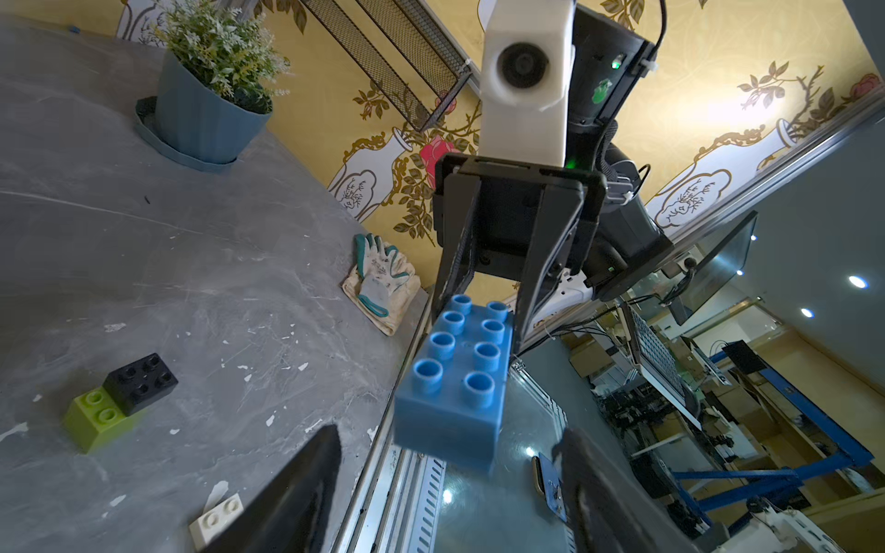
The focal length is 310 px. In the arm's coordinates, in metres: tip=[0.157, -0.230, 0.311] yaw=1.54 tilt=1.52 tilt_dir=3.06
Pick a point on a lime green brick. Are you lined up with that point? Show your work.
Lime green brick: at (93, 416)
Where the gripper would land if lowered vertically: (444, 443)
Error right in the image ~ -0.107 m
Error up in the image ~ 0.089 m
Image right, in the arm's axes = (cos(yaw), sin(yaw)) = (cos(1.54), sin(1.54)) = (0.031, 1.000)
Image up, in the arm's axes = (-sin(yaw), cos(yaw)) = (-1.000, 0.031)
Move = error right * image right + error up * image up = -0.107 * (0.031, 1.000) + 0.089 * (-1.000, 0.031) = (-0.092, -0.104) m
Goal = tip + move = (0.157, -0.230) + (-0.092, -0.104) = (0.065, -0.334) m
Length of the move = sqrt((-0.092)**2 + (-0.104)**2) = 0.139 m
Lined up (within 0.02 m)? 0.139 >= 0.02, so no
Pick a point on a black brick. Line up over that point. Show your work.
Black brick: at (141, 380)
Where the gripper would land if lowered vertically: (444, 443)
Error right in the image ~ -0.099 m
Error up in the image ~ 0.113 m
Image right, in the arm's axes = (cos(yaw), sin(yaw)) = (cos(1.54), sin(1.54)) = (0.031, 1.000)
Image up, in the arm's axes = (-sin(yaw), cos(yaw)) = (-1.000, 0.031)
Move = error right * image right + error up * image up = -0.099 * (0.031, 1.000) + 0.113 * (-1.000, 0.031) = (-0.116, -0.095) m
Goal = tip + move = (0.157, -0.230) + (-0.116, -0.095) = (0.041, -0.325) m
Length of the move = sqrt((-0.116)**2 + (-0.095)**2) = 0.150 m
Lined up to begin with (within 0.02 m)? 0.150 >= 0.02, so no
